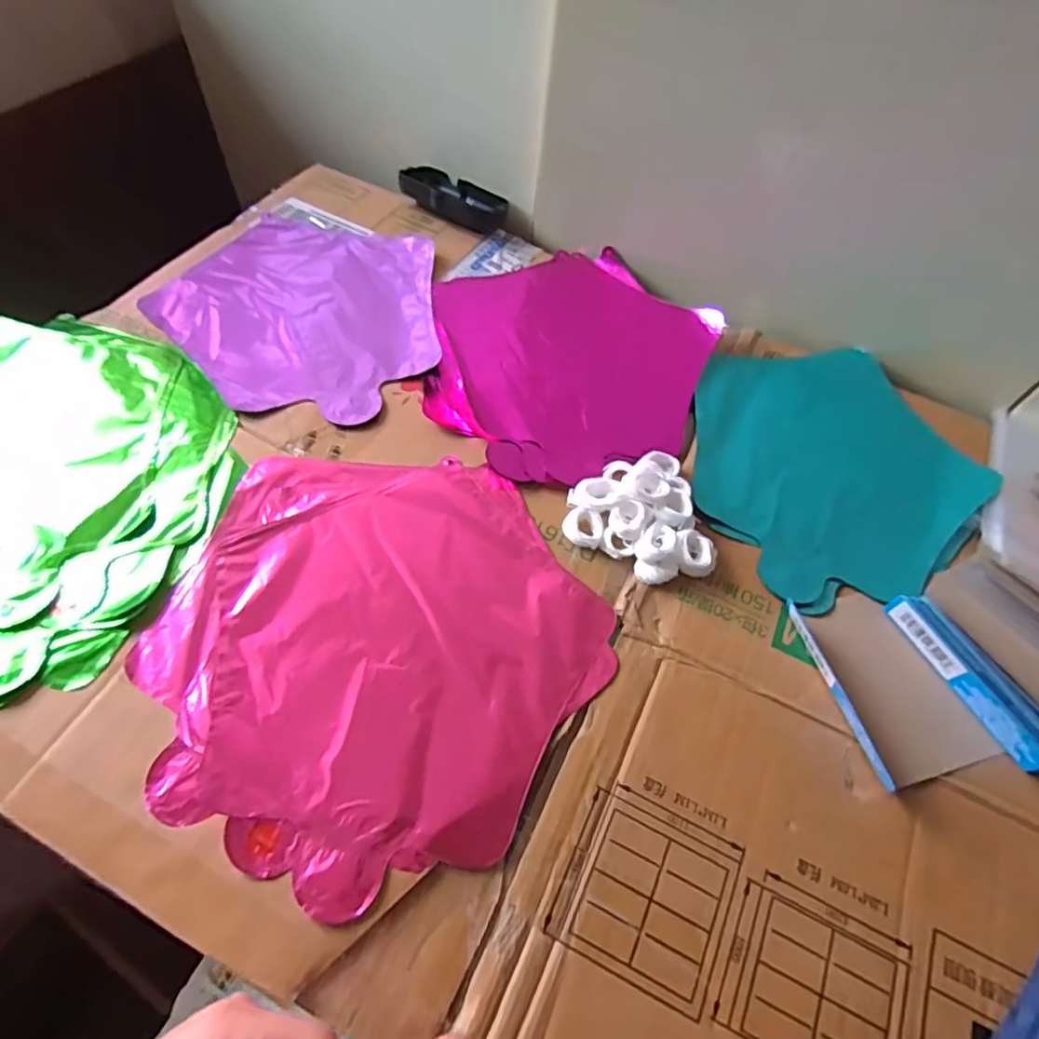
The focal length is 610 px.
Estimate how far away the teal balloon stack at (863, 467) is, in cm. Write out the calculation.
Endpoints: (690, 481), (1001, 481)
Real size ≈ 23.7 cm
Size in the image = 1001 - 690 = 311 px
Distance = focal length · real size / size in the image = 610 · 23.7 / 311 = 46.5 cm
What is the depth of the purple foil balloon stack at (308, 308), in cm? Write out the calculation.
Endpoints: (137, 308), (442, 350)
Real size ≈ 25.4 cm
Size in the image = √((442 - 137)² + (350 - 308)²) = 308 px
Distance = focal length · real size / size in the image = 610 · 25.4 / 308 = 50.3 cm
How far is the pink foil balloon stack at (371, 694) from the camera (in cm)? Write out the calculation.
Endpoints: (493, 470), (239, 871)
Real size ≈ 28.7 cm
Size in the image = √((493 - 239)² + (871 - 470)²) = 475 px
Distance = focal length · real size / size in the image = 610 · 28.7 / 475 = 36.9 cm
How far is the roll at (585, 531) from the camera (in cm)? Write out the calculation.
Endpoints: (561, 528), (604, 528)
Real size ≈ 2.9 cm
Size in the image = 604 - 561 = 43 px
Distance = focal length · real size / size in the image = 610 · 2.9 / 43 = 41.1 cm
